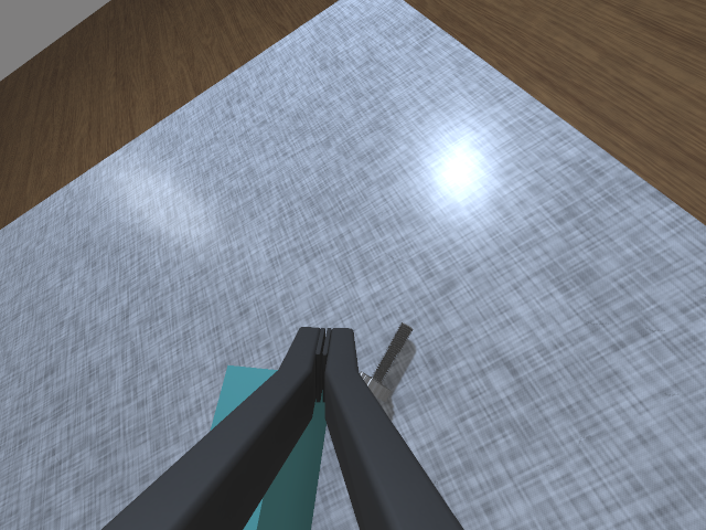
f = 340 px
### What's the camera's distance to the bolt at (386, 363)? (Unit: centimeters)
23.1 centimetres

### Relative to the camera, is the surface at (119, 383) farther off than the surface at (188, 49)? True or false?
false

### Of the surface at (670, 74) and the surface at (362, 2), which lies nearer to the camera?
the surface at (362, 2)

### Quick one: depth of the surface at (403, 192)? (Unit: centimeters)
30.5 centimetres

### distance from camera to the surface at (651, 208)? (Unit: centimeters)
22.9 centimetres

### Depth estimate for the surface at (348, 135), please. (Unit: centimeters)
36.2 centimetres

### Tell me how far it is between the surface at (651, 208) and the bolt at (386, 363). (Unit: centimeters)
20.5 centimetres

